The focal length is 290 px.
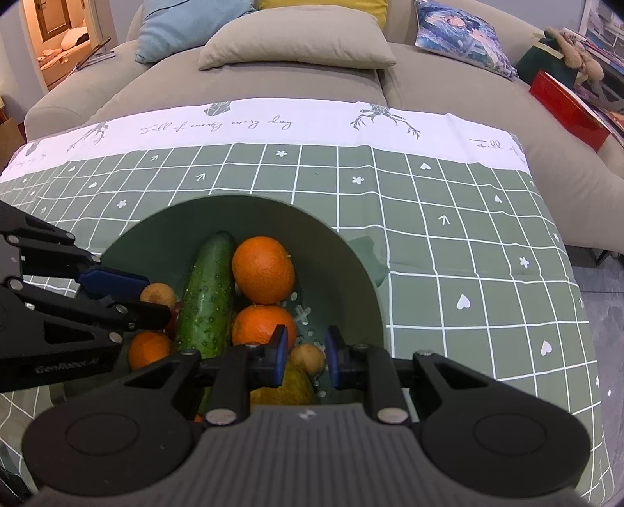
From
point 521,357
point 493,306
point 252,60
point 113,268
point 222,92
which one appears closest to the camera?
point 113,268

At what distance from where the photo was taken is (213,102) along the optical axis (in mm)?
458

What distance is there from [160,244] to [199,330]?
0.073m

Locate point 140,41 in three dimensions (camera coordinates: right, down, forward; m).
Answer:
(-0.584, -0.768, 0.659)

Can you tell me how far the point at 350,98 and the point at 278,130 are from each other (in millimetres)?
185

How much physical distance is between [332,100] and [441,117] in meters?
0.196

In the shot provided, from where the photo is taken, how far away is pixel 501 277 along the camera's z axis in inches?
9.73

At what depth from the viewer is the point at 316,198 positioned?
0.302 m

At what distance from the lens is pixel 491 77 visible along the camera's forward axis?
1.917ft

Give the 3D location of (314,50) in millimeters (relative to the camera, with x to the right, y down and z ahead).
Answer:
(10, -437, 486)

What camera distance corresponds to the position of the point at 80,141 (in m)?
0.422

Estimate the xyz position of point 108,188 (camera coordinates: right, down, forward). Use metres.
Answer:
(-0.276, -0.102, 0.322)

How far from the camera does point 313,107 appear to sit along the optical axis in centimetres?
42.6

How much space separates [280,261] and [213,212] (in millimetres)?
61

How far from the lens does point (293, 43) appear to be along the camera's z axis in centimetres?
48.3

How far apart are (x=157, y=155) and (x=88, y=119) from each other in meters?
0.458

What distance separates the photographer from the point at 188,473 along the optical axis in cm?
3.7

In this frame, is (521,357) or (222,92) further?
(222,92)

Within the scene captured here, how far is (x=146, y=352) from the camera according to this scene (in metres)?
0.168

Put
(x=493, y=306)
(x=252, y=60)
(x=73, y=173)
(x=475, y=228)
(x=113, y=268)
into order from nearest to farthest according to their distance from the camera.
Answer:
1. (x=113, y=268)
2. (x=493, y=306)
3. (x=475, y=228)
4. (x=73, y=173)
5. (x=252, y=60)

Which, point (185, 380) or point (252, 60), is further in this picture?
point (252, 60)

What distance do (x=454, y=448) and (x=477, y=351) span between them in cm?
20.3

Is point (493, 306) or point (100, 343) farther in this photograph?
point (493, 306)
